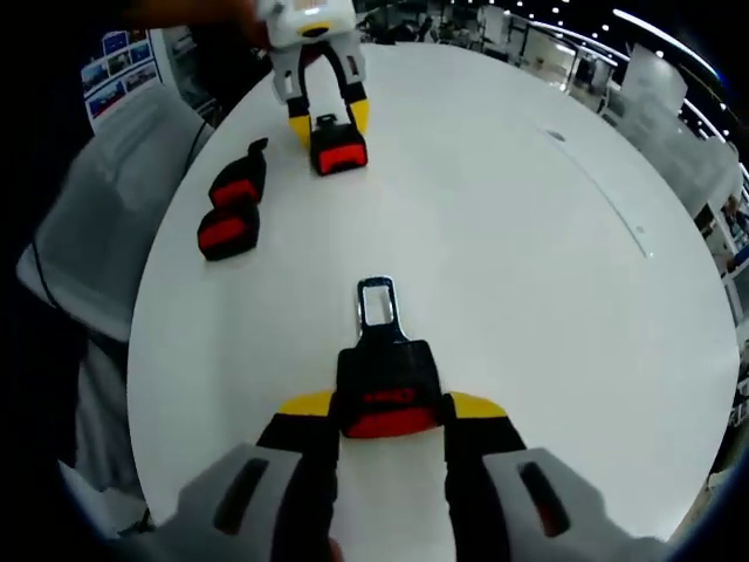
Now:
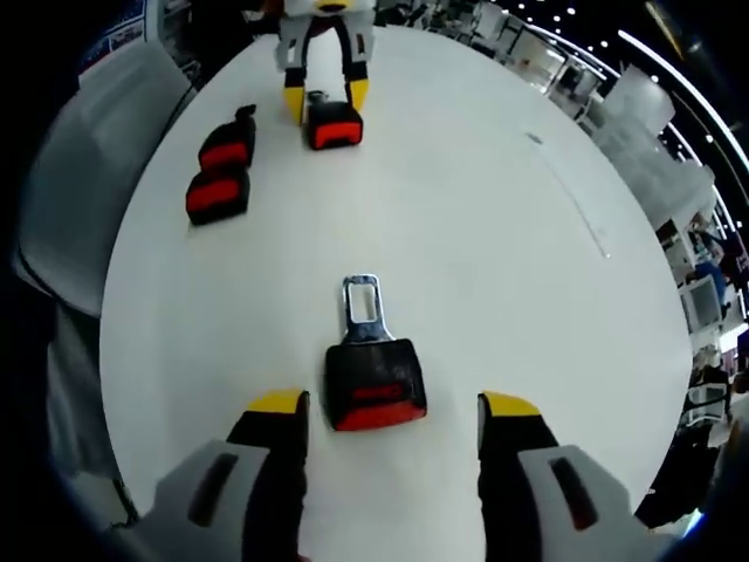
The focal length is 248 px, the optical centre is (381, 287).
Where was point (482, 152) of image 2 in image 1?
[501, 157]
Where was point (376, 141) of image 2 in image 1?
[385, 157]
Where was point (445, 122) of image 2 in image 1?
[459, 131]
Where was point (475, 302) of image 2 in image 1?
[496, 324]
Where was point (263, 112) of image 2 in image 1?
[274, 144]
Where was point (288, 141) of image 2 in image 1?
[297, 169]
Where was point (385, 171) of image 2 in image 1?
[395, 189]
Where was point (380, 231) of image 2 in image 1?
[389, 253]
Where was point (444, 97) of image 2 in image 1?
[457, 106]
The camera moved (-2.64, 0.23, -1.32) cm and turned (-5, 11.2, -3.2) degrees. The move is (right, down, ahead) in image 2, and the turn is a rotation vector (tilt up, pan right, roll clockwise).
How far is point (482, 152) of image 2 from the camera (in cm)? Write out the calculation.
Same point in image 1: (501, 157)
Lens distortion: too large to triangulate
Estimated depth ≈ 26.6 cm
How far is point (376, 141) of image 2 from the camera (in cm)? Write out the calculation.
Same point in image 1: (385, 157)
Lens distortion: too large to triangulate
Estimated depth ≈ 23.1 cm
